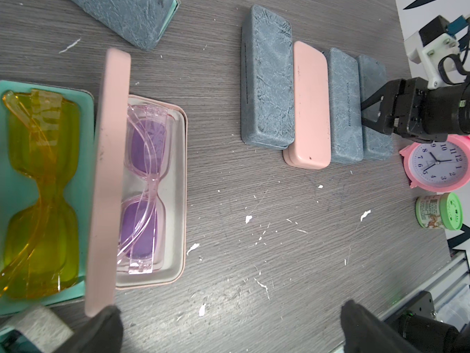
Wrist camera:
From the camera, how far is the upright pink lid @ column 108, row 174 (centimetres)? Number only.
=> 14.2
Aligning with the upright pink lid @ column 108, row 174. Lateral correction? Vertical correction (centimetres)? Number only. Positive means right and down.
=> [-7.3, -3.1]
